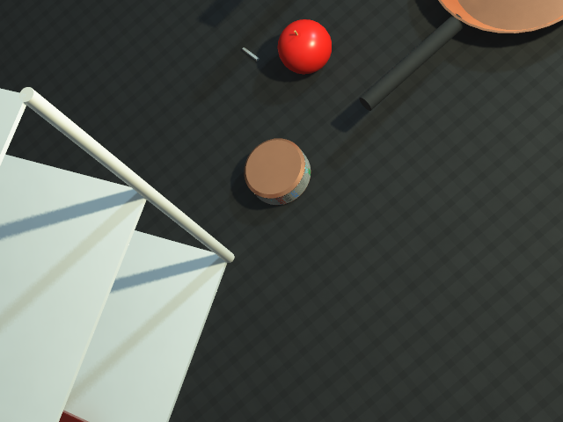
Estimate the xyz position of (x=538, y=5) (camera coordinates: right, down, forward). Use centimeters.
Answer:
(33.6, -26.8, 133.2)

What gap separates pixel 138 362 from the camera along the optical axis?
134.1cm

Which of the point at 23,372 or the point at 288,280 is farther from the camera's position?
the point at 288,280

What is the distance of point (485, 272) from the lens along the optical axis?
4.072ft

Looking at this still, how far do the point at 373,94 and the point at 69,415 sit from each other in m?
0.564

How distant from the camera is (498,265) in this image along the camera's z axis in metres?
1.239

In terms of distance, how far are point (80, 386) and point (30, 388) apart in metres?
0.267

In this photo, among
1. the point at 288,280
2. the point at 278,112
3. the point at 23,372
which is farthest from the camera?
the point at 278,112

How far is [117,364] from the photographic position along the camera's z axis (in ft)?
4.428

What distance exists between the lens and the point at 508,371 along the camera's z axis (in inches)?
46.98

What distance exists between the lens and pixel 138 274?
1.384 meters

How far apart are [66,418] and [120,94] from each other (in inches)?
18.98

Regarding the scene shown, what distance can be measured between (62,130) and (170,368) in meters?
0.463

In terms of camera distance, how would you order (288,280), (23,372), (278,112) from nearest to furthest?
(23,372), (288,280), (278,112)

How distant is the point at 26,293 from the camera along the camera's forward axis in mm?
1134

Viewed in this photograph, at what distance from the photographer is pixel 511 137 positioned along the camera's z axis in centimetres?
128.8

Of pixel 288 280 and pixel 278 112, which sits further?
pixel 278 112

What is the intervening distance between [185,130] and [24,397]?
0.493 meters

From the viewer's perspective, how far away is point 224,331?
132.3 cm

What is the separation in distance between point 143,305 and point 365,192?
332mm

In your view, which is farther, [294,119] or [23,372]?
[294,119]

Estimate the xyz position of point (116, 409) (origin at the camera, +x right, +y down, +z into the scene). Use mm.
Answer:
(-215, 259, 1328)

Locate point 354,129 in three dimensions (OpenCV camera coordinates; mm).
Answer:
(97, -109, 1361)
